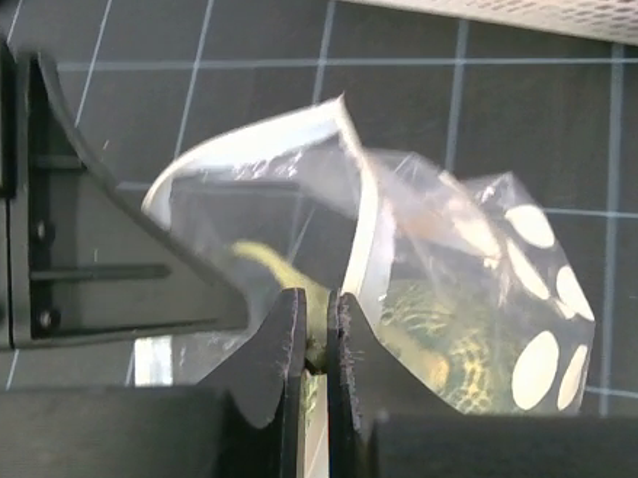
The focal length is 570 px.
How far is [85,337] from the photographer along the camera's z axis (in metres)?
0.193

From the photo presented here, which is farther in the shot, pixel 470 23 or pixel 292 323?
pixel 470 23

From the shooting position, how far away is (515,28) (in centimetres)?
39.7

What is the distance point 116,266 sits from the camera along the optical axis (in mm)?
201

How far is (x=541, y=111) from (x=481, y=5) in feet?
0.266

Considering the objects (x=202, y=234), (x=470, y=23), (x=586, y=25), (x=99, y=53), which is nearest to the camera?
(x=202, y=234)

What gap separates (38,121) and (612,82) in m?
0.345

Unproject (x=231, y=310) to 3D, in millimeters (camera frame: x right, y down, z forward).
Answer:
(-33, 27, 219)

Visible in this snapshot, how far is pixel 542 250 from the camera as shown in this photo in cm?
35.4

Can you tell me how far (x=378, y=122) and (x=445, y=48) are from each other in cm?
7.3

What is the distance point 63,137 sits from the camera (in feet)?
0.627

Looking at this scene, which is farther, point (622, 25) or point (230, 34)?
point (230, 34)

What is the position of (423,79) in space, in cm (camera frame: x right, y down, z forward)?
(7.5, -11.5, 40.6)

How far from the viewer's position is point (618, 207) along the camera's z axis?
35.1 cm

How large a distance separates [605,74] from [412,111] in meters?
0.130

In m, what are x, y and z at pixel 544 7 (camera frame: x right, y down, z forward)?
(0.140, -0.144, 0.348)

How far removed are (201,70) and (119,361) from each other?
0.774ft

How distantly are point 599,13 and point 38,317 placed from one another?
0.336m

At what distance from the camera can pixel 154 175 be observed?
450mm

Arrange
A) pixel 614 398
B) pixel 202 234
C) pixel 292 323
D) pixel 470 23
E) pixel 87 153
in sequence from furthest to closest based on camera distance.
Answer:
pixel 470 23
pixel 614 398
pixel 202 234
pixel 87 153
pixel 292 323

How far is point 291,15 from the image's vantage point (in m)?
0.450

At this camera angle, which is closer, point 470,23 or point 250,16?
point 470,23

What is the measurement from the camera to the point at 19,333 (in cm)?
17.8
